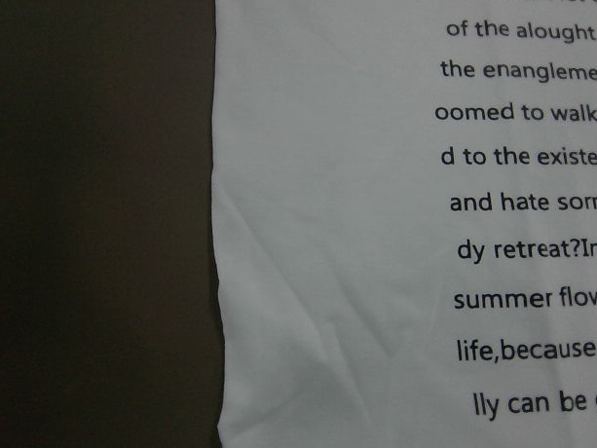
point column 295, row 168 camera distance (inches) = 8.2
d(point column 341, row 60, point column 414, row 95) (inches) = 1.5
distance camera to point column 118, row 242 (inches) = 7.6
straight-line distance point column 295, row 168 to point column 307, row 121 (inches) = 0.9
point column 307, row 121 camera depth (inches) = 8.3
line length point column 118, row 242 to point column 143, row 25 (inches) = 4.1
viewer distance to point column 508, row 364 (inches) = 7.8
